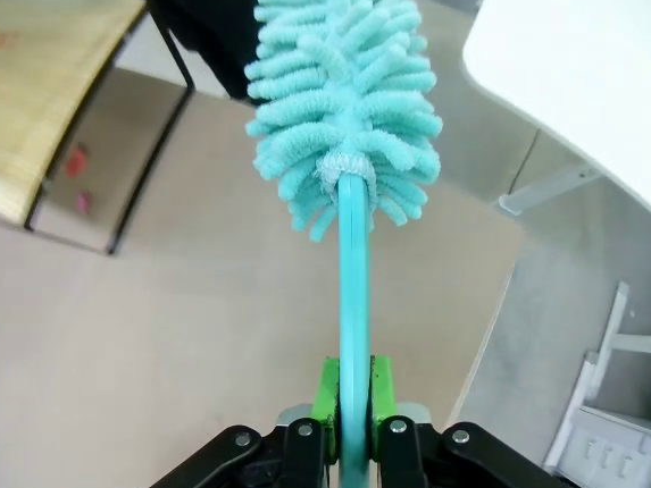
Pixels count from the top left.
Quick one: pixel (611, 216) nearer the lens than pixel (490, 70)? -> No
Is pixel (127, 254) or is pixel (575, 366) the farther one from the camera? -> Pixel (575, 366)
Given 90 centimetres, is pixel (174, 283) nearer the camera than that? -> Yes
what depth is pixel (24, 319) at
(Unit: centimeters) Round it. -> Around 38 centimetres
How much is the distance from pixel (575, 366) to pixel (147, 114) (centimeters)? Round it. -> Around 154 centimetres
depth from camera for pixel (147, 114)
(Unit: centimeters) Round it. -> Around 42 centimetres
